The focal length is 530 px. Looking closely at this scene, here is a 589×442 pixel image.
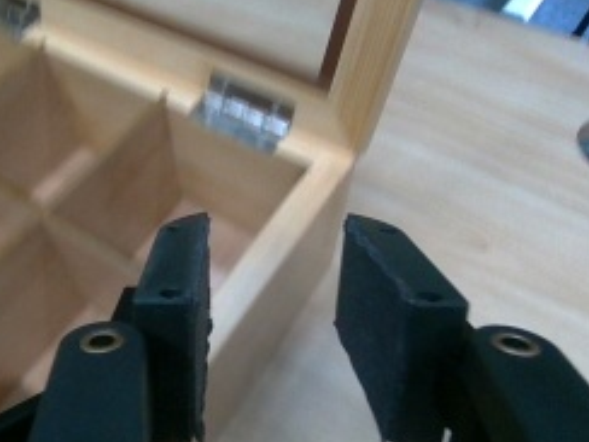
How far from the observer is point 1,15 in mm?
235

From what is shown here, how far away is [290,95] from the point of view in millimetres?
194

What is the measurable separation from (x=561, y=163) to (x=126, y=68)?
228 millimetres

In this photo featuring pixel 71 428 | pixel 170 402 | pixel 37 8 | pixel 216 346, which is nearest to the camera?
pixel 71 428

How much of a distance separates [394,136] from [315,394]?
15.5 centimetres

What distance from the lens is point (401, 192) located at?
0.280 meters

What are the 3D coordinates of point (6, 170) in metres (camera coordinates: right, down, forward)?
(-0.136, -0.024, 0.232)

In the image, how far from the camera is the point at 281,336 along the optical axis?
8.68 inches

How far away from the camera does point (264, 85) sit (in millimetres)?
196

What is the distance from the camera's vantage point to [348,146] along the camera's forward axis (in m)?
0.194

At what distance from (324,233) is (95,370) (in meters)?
0.147

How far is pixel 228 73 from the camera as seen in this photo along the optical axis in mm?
199

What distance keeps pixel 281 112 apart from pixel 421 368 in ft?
0.451

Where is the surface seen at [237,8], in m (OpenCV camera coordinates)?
(-0.041, -0.149, 0.371)

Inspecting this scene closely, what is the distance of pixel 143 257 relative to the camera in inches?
9.31

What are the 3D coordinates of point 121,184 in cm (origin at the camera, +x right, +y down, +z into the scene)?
(-7.0, -1.5, 20.7)

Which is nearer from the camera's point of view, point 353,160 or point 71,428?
point 71,428

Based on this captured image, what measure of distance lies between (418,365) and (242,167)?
0.477ft

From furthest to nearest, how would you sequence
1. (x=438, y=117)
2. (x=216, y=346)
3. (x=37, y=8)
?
(x=438, y=117) → (x=37, y=8) → (x=216, y=346)

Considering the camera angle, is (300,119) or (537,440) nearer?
(537,440)

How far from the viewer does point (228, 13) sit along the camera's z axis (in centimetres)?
36.8

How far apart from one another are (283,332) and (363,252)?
138mm

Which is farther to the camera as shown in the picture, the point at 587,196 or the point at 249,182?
the point at 587,196
